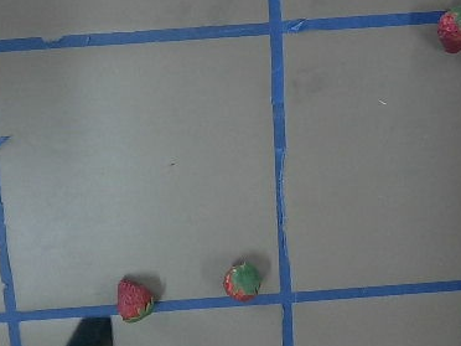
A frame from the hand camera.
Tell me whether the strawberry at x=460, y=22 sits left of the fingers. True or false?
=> false
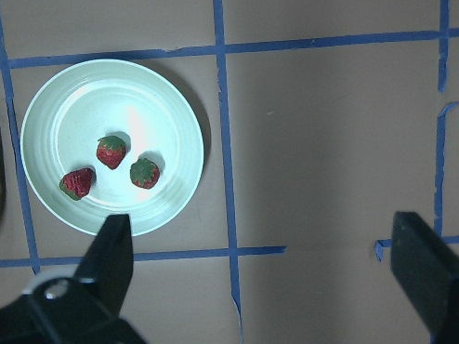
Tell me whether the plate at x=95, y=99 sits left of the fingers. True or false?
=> true
